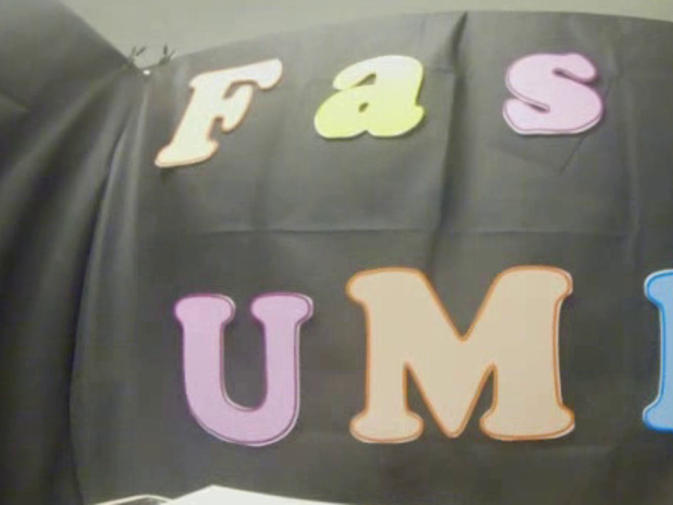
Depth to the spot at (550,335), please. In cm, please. The spot at (550,335) sits about 71.3cm away.
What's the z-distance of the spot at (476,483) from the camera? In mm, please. Estimated at 677mm.
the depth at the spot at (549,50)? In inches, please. About 36.4in from the camera.
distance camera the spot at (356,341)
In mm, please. 810mm.
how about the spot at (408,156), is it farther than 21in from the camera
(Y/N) Y
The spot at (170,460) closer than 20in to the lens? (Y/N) N
